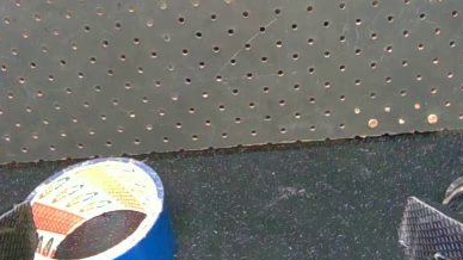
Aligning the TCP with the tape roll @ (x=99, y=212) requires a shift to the left.
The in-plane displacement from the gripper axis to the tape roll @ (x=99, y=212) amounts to 0.09 meters left and 0.15 meters down.
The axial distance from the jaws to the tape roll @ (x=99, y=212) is 0.14 meters.
